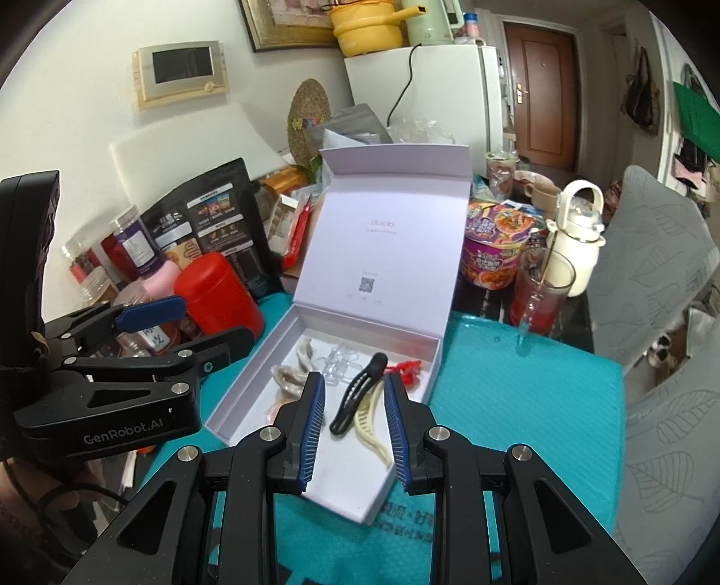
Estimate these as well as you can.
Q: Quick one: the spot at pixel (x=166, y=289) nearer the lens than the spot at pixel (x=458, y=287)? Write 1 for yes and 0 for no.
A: 1
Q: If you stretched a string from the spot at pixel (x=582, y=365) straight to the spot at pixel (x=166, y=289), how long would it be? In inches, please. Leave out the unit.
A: 24.7
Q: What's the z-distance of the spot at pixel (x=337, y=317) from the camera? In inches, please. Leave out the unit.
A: 15.0
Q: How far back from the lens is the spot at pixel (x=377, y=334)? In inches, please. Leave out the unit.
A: 14.3
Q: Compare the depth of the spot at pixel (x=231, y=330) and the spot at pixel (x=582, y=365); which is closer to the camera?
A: spot at pixel (x=231, y=330)
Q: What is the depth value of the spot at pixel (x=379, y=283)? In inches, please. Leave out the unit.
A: 14.0
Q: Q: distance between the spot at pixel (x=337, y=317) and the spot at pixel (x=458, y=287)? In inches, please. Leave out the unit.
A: 8.8
